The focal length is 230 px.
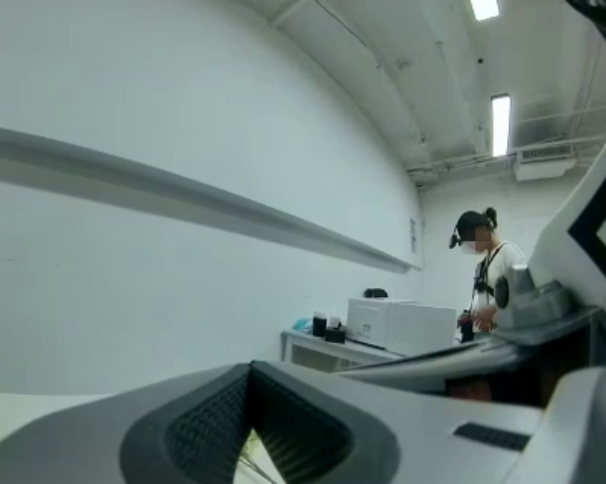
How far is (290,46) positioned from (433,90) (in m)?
1.825

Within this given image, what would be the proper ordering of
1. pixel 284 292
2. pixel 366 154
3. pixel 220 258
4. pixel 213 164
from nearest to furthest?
pixel 213 164, pixel 220 258, pixel 284 292, pixel 366 154

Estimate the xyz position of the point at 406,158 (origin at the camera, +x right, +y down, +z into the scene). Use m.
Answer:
(1.680, -1.318, 3.559)

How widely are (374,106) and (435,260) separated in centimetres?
318.8

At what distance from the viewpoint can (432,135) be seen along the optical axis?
10.572ft

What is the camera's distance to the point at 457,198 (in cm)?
418.1

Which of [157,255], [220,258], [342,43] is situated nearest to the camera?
[157,255]

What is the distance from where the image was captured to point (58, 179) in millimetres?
543

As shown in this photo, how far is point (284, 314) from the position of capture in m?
1.489

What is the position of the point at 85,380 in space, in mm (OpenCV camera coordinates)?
(-825, 561, 558)

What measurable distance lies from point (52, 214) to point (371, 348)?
1605mm

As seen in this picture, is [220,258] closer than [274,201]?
Yes

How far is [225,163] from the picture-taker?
103.5 centimetres

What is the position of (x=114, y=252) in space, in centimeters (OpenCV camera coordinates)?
(-74.1, 3.9, 71.6)

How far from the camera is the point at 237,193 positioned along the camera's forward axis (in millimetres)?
1081

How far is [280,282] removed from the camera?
146.9 centimetres

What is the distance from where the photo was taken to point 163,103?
0.788 metres

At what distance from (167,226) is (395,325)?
3.969ft

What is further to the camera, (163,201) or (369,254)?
(369,254)

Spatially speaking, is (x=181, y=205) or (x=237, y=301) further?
(x=237, y=301)

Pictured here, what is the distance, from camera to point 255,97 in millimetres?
1243

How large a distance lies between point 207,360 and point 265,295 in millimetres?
509

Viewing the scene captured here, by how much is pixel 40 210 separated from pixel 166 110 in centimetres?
66.6
